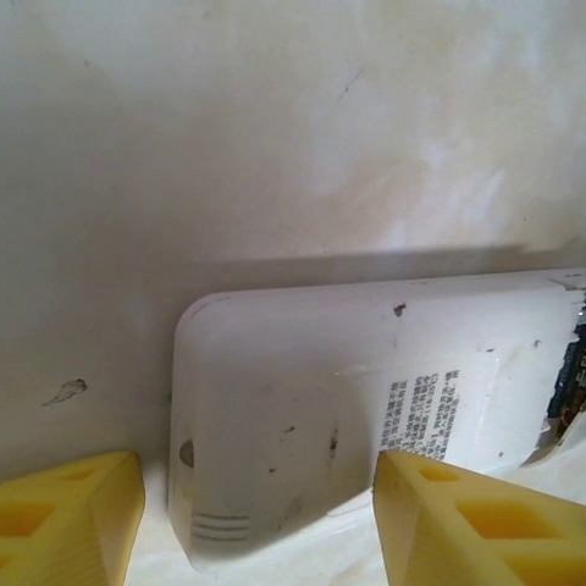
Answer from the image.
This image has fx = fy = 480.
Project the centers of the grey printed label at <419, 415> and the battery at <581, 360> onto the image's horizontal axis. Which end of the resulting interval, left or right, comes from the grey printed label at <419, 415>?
left
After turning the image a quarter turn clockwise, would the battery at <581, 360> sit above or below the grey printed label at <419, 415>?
below
